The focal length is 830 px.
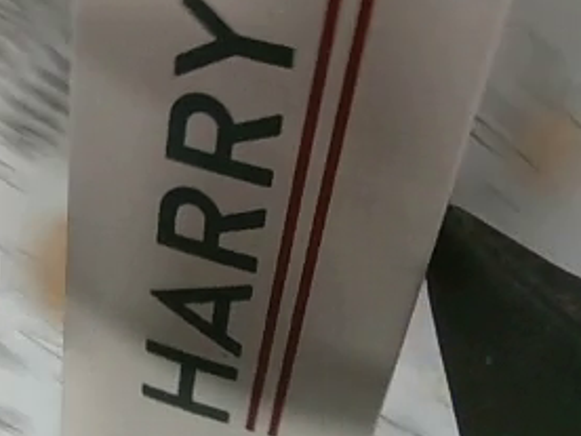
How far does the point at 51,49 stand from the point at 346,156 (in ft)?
0.240

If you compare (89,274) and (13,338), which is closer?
(89,274)

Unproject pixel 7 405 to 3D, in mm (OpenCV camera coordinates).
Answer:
(-75, 49, 219)

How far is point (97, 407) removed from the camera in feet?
0.498

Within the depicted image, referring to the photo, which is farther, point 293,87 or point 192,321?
point 192,321

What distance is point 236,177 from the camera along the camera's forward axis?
11.7 centimetres

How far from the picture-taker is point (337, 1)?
0.100 m

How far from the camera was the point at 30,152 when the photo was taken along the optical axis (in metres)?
0.171

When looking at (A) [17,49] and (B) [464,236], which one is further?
(A) [17,49]

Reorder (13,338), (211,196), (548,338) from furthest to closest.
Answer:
(13,338)
(211,196)
(548,338)

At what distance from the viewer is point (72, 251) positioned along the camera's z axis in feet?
0.431

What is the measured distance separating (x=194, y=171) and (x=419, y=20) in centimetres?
3.8

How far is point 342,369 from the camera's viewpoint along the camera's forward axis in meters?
0.137

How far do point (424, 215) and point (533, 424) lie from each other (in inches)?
1.17

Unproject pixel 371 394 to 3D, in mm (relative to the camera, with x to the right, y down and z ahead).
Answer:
(13, 28, 140)

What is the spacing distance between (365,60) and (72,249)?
0.057 metres

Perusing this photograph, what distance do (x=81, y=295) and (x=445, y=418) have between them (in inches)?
3.38

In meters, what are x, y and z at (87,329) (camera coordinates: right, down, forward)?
(-0.035, 0.019, 0.141)

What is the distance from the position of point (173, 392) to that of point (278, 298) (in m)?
0.031

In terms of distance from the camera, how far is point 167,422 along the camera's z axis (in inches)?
5.94

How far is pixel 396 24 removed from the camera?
101 millimetres

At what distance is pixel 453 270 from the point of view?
0.136m

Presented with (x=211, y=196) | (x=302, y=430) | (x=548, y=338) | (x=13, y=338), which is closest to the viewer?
(x=548, y=338)
